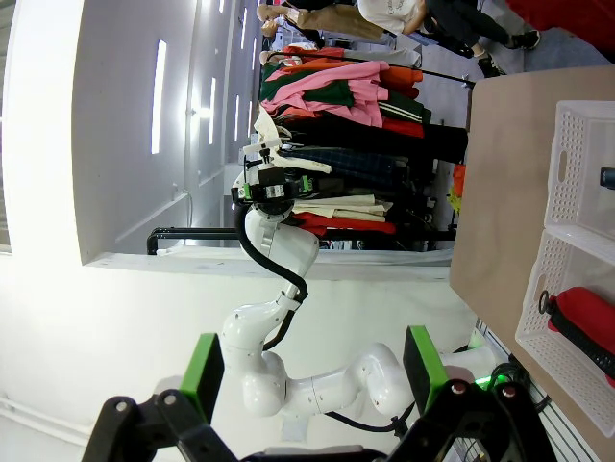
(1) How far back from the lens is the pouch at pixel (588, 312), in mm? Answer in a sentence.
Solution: The range from the camera to the pouch at pixel (588, 312) is 377 mm.
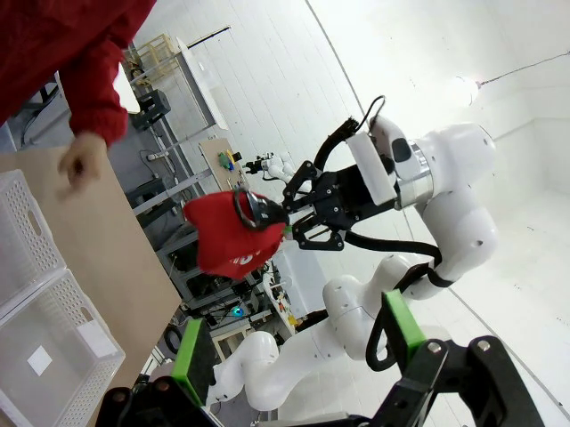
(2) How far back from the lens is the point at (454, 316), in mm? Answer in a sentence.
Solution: The range from the camera to the point at (454, 316) is 3169 mm.
